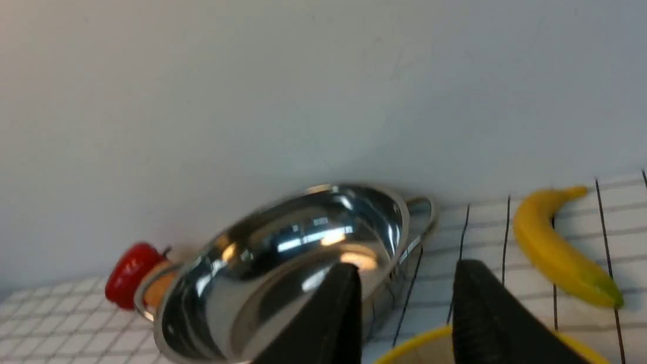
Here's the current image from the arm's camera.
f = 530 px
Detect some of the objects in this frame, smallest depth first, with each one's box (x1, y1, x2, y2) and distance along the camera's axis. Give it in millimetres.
- yellow banana: [514, 186, 623, 308], 475 mm
- metal pan: [135, 183, 438, 363], 623 mm
- orange object: [142, 261, 175, 309], 647 mm

